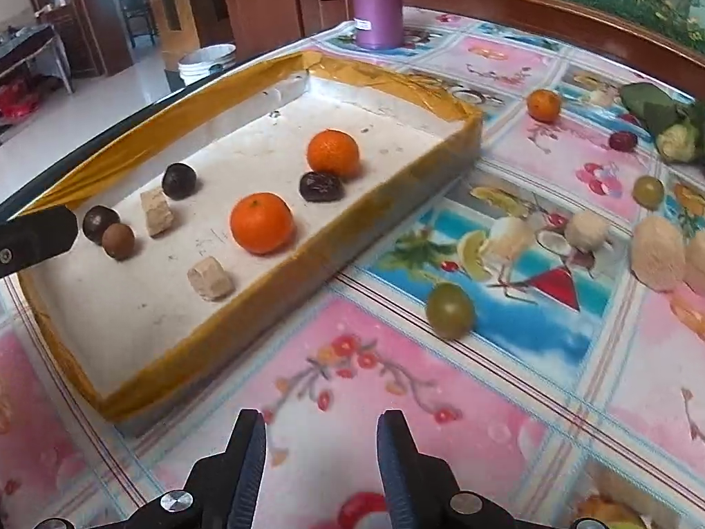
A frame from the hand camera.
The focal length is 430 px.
Between the small orange at 263,225 and the green fruit at 451,313, which one has the shorter length in reality?
The green fruit

is the red fruit at 363,503 down or up from the small orange at 263,225 in the photo? one word answer
Down

To place the small orange at 263,225 at the tan cut chunk at 659,245, which direction across the image would it travel, left or right?
Right

If the robot picked up the green fruit at 451,313 and carried it over to the small orange at 263,225, would it move up or down in the image?
Up

Left or right: which way does the tan cut chunk at 659,245 travel to reach the green fruit at 451,313 in this shot?
Left

The red fruit at 363,503 is where the tan cut chunk at 659,245 has to end up. Which way does it move, left or right?
Left

